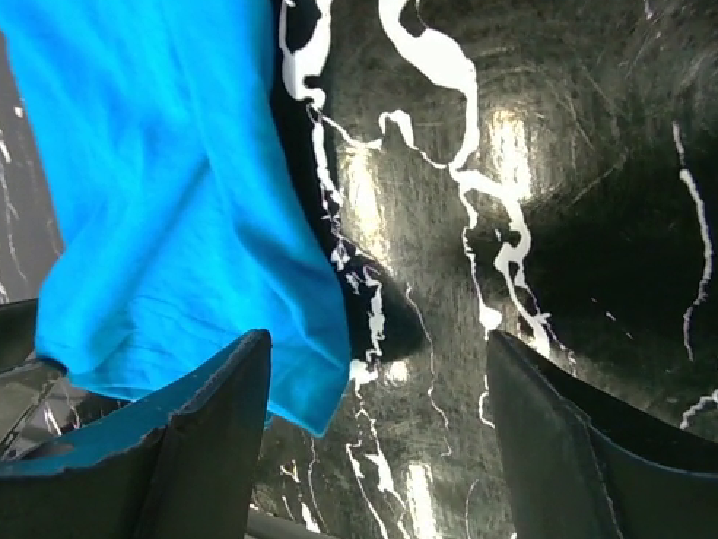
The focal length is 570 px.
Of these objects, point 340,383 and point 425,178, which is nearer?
point 425,178

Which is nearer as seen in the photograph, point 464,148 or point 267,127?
point 464,148

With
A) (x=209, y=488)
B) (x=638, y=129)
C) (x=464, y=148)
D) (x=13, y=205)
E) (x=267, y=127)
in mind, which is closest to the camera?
(x=209, y=488)

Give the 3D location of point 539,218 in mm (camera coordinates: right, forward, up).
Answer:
(45, 142, 13)

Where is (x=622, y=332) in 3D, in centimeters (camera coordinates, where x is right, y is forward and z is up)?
(6.5, 13.7, -1.5)

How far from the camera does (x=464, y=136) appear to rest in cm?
14.8

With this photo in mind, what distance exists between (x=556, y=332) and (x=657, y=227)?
38mm

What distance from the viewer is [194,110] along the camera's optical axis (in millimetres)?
180

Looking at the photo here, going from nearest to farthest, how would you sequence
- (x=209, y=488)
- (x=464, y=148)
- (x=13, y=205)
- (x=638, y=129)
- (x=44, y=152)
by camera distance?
(x=209, y=488) → (x=638, y=129) → (x=464, y=148) → (x=44, y=152) → (x=13, y=205)

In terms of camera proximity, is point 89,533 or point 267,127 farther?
point 267,127

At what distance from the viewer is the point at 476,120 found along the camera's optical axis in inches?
5.68

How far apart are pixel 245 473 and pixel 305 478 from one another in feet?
0.39

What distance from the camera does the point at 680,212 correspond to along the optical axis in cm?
12.2

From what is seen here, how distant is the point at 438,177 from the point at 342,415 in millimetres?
98

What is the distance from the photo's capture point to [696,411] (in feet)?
0.43

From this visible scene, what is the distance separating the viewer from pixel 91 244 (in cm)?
22.4

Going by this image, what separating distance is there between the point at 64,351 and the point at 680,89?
24.8 cm

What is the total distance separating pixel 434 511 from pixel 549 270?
0.10 meters

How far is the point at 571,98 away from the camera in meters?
0.13

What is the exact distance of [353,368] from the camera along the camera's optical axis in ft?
0.65

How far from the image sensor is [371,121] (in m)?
0.16

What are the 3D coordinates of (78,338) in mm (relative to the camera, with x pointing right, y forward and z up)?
(-117, 243, -29)

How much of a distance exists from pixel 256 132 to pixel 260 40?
0.03 meters
